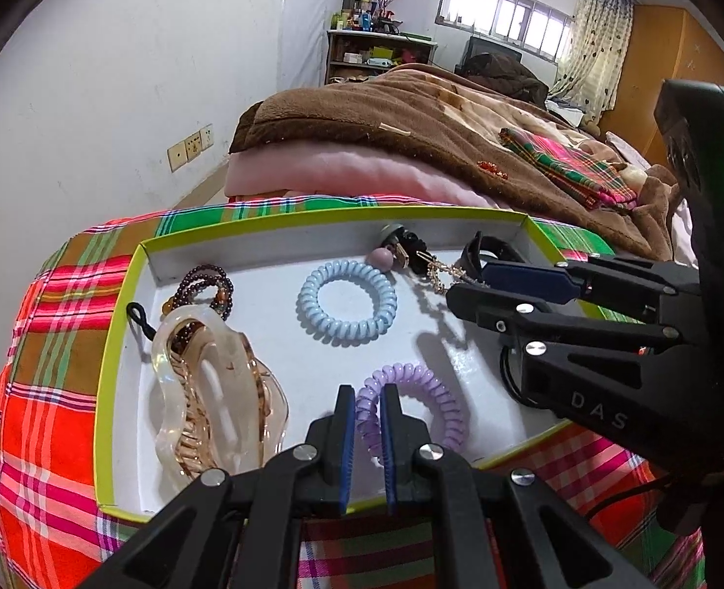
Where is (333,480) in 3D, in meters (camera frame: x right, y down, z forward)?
(-0.008, 0.048, 0.067)

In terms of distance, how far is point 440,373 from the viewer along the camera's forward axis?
0.485 ft

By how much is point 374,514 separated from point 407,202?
222 millimetres

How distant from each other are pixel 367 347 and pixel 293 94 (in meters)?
0.400

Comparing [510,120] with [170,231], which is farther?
[510,120]

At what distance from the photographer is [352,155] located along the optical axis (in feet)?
1.090

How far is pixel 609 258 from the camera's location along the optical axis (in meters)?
0.125

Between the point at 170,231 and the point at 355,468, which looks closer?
the point at 355,468

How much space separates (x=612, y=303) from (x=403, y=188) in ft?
0.899

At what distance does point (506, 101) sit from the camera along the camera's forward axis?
46.55 inches

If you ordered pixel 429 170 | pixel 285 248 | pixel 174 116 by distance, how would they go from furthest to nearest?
pixel 174 116 → pixel 429 170 → pixel 285 248

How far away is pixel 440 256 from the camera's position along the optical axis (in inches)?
8.05

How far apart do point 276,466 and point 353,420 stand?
34 mm

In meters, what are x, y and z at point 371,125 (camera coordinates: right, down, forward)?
(0.011, -0.213, 0.337)

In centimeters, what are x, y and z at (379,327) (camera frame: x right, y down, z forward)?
(0.9, 1.7, 15.7)

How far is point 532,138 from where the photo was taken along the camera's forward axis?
1.904 feet

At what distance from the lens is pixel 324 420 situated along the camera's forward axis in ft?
0.308

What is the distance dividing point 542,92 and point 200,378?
8.241 feet

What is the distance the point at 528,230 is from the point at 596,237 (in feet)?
0.579

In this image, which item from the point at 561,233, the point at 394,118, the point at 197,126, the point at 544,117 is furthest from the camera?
the point at 544,117

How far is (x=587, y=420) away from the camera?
6.4 cm

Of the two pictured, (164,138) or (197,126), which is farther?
(197,126)

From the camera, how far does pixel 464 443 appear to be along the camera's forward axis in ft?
0.406
